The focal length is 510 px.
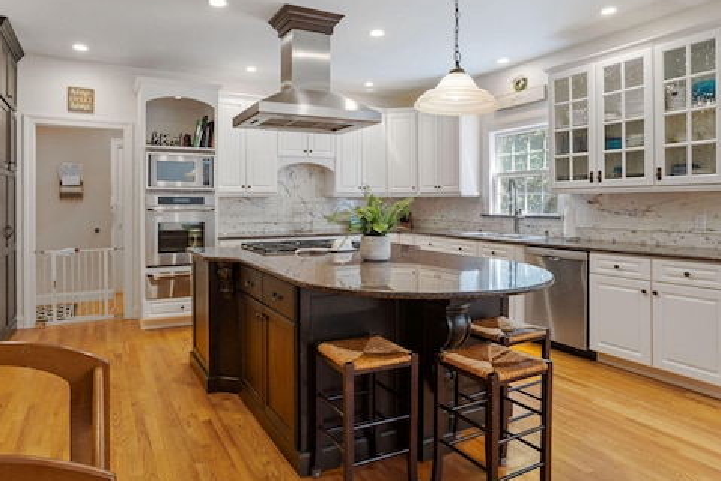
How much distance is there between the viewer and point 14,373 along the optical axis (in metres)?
3.60

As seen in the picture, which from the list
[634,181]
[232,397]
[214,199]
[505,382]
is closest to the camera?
[505,382]

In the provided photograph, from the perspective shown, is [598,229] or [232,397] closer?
[232,397]

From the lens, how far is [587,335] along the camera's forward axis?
159 inches

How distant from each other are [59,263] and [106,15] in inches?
150

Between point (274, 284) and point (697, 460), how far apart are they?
86.5 inches

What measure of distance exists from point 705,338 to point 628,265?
0.64 m

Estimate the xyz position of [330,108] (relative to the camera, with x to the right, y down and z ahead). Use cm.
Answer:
(-23, -97, 366)

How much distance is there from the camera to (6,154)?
4211 millimetres

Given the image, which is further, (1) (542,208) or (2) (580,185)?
(1) (542,208)

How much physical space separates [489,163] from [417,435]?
400cm

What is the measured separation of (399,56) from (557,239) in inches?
91.4

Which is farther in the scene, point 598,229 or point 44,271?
point 44,271

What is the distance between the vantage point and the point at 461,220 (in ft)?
20.2

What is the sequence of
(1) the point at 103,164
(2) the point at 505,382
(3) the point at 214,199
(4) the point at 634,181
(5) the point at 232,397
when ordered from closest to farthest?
1. (2) the point at 505,382
2. (5) the point at 232,397
3. (4) the point at 634,181
4. (3) the point at 214,199
5. (1) the point at 103,164

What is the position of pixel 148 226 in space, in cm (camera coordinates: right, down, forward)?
(-207, -14, 484)

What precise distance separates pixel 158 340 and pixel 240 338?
5.64 ft

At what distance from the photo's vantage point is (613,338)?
3845 millimetres

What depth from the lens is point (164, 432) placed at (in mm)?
2739

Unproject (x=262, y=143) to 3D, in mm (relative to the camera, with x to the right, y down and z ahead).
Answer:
(-1107, -1098, 5599)

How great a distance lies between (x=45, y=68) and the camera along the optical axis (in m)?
4.80

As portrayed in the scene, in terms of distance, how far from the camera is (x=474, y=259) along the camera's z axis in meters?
3.04

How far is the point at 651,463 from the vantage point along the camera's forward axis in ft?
8.22
